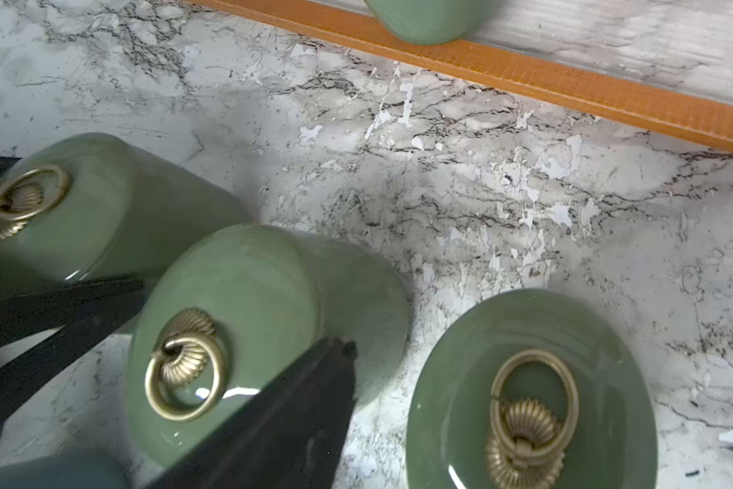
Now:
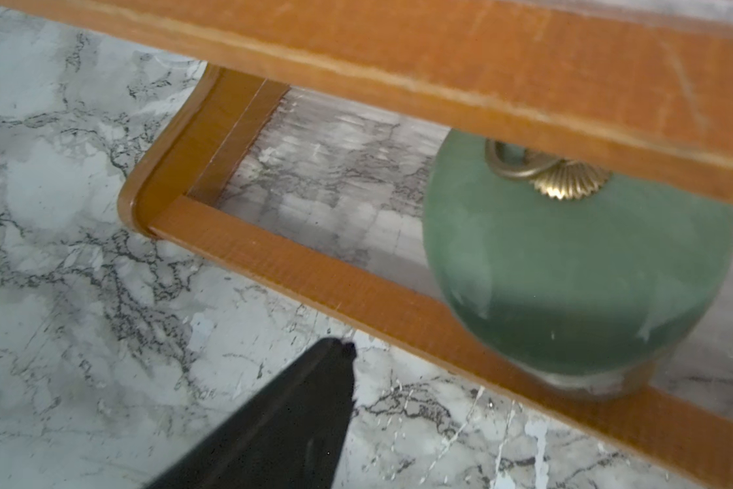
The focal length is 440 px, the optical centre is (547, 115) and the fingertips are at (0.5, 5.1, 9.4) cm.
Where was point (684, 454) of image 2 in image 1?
[479, 65]
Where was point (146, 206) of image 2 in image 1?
out of view
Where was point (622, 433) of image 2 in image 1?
[444, 59]
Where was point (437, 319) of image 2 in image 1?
[340, 18]
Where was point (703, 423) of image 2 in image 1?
[494, 54]
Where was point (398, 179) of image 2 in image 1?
out of view
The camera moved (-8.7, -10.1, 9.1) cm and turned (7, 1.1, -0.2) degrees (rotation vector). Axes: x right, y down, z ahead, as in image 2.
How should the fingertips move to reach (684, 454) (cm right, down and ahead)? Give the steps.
In image 1: (479, 65)
Lens distortion: small, but non-square pixels can throw off triangulation
Depth ~ 14.7 cm
Right of the camera ~ 4.6 cm
Down from the camera ~ 10.6 cm
Offset = (right, down, depth) - fingertips = (4.6, 10.6, 14.7) - (0.5, 5.1, 9.4) = (4.1, 5.5, 5.3) cm
Between the fingers? no
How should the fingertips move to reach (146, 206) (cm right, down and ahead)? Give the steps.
In image 1: out of view, so can't triangulate
Depth ~ 21.4 cm
Right of the camera ~ -19.7 cm
Down from the camera ~ 4.2 cm
Offset = (right, down, depth) - fingertips = (-19.7, 4.2, 21.4) - (0.5, 5.1, 9.4) = (-20.2, -0.9, 12.0) cm
Between the fingers? no
